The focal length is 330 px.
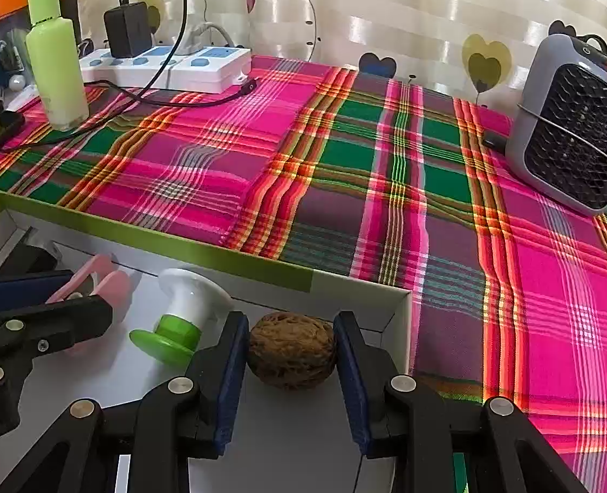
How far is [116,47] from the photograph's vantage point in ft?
0.953

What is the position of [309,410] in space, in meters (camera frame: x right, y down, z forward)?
(0.003, 0.064, 0.119)

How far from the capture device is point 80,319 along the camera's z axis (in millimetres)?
105

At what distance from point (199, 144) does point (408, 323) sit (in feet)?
0.633

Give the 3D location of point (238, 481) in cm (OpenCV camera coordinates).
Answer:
(-2.3, 8.8, 9.9)

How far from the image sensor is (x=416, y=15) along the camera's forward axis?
30.2cm

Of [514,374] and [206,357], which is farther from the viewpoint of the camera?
[514,374]

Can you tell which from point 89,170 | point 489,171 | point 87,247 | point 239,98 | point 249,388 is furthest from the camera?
point 239,98

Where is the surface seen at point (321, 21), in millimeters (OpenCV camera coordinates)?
(25, -273, 337)

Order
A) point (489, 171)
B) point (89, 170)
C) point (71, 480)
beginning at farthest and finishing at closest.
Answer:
point (489, 171) → point (89, 170) → point (71, 480)

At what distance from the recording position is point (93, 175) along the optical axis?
20.2cm

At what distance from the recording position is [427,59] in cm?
34.1

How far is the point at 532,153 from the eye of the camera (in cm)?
20.4

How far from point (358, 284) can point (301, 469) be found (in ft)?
0.242

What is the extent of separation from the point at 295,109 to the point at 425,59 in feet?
0.678

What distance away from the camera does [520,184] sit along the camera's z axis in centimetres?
23.1

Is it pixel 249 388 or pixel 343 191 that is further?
pixel 343 191

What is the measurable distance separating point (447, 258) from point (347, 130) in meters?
0.135

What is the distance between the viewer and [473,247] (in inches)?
7.12

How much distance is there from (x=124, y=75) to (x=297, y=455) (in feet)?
1.236

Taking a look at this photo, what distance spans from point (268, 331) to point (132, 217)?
123 mm

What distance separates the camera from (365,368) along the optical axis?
0.283 feet

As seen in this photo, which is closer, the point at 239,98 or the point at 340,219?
the point at 340,219
